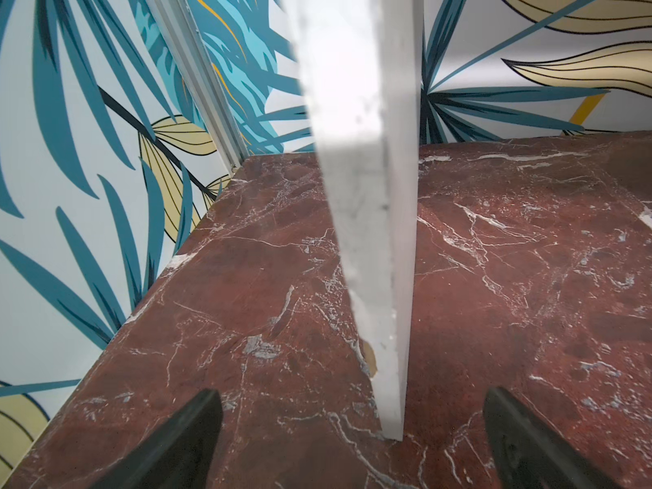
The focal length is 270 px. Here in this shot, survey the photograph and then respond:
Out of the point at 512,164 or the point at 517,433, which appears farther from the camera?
the point at 512,164

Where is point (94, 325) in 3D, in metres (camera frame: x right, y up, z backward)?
(-0.235, -0.078, -0.304)

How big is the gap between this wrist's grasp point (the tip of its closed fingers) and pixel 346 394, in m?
0.097

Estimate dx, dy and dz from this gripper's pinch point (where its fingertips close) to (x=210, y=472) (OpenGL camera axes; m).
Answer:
(-0.078, -0.078, -0.076)

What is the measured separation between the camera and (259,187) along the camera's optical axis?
0.382 metres

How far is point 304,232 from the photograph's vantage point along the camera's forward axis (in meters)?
0.300

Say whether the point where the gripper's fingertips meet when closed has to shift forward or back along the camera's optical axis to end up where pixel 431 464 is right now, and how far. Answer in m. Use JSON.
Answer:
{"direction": "forward", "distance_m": 0.052}

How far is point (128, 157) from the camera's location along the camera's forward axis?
1.097 feet

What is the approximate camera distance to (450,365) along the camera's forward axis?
0.582 feet

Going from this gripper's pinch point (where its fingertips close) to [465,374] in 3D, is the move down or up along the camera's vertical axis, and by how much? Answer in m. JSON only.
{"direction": "down", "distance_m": 0.030}

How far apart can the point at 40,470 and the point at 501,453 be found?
276 millimetres

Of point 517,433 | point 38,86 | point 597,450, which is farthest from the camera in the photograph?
point 38,86

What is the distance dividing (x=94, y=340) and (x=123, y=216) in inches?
4.91

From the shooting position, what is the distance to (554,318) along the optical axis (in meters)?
0.181

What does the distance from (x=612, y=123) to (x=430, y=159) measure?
24.8cm

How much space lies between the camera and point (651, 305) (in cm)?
17.2

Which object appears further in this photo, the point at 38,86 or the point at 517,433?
the point at 38,86

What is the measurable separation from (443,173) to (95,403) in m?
0.382

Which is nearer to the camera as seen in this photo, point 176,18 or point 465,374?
point 465,374

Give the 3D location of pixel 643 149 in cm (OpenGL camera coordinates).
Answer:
(36.2, 10.2, -27.7)

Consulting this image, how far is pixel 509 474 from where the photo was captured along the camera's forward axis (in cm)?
7.7

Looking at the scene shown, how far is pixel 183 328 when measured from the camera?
24.9 cm

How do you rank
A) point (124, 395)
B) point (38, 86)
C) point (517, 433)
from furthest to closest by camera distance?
point (38, 86) → point (124, 395) → point (517, 433)

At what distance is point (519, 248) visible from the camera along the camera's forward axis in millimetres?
226

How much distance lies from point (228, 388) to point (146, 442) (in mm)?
142

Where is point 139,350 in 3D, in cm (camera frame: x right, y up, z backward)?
(-15.3, -8.2, -24.3)

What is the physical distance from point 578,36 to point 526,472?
427 millimetres
